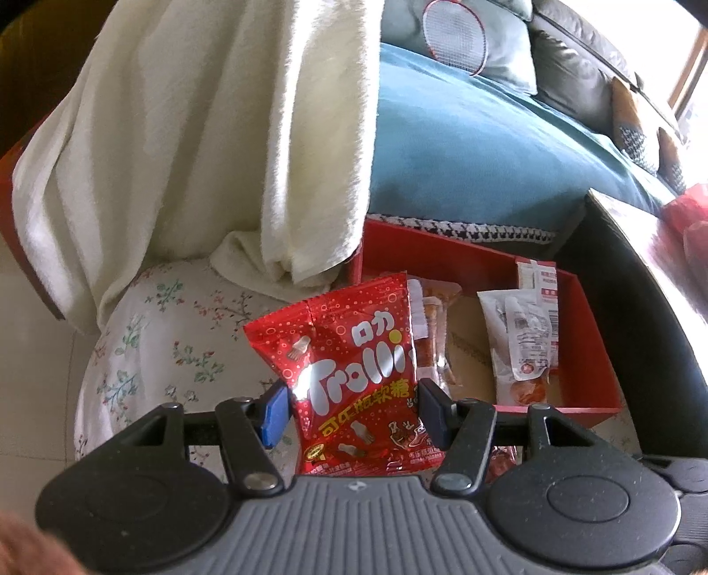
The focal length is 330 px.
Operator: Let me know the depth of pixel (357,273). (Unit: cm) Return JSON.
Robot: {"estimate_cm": 27.3}
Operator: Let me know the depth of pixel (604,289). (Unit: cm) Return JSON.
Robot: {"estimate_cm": 37.2}
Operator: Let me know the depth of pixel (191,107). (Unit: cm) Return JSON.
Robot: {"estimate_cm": 18.8}
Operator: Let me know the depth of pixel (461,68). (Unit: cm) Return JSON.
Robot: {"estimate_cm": 63.8}
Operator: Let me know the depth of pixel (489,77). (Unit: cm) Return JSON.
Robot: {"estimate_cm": 69.8}
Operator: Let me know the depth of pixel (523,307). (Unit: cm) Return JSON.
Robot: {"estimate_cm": 31.8}
